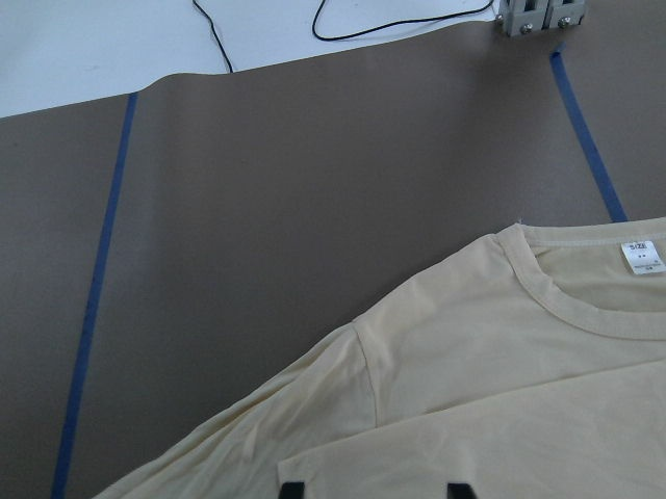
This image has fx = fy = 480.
In the actual world, the point at column 645, row 285 is how far from the point at column 302, row 285 (centimeters)? Answer in JSON.
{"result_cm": 22.9}
Tell me how far into the scene the point at column 588, row 257 sits, measured from the camera. In centimeters, please. Answer in JSON.
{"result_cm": 32.6}
What's the distance to the point at column 407, row 369 from the camera position (centimeters)? Answer in JSON.
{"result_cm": 30.8}
Range to the point at column 29, row 206 (centimeters)? Answer in JSON.
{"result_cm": 44.3}
I'd like to know the distance between the point at column 407, row 369 and the point at column 588, row 257. In centimeters, please. Answer in JSON.
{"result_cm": 14.6}
So how far is the point at column 224, row 344 from the point at column 293, row 63 (centimeters)? Answer in JSON.
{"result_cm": 28.5}
